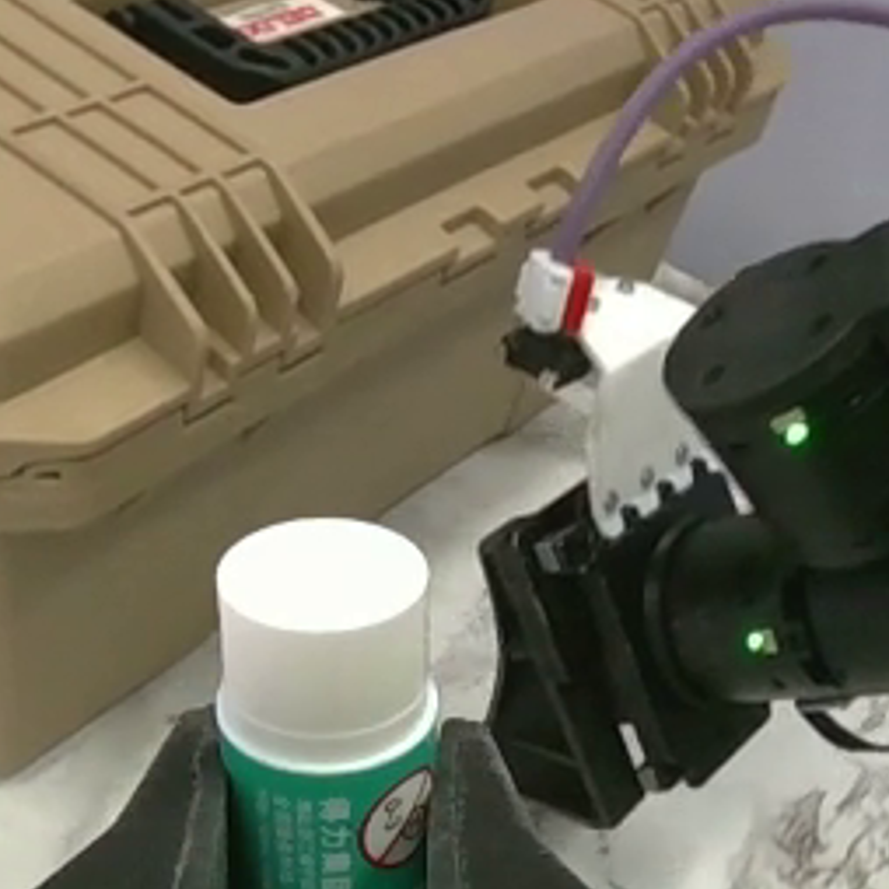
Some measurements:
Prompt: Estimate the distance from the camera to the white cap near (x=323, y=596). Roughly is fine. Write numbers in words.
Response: Eleven centimetres.

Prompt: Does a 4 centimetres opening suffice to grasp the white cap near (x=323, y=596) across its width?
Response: Yes.

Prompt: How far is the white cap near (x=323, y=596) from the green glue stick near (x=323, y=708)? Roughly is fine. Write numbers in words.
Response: One centimetre.

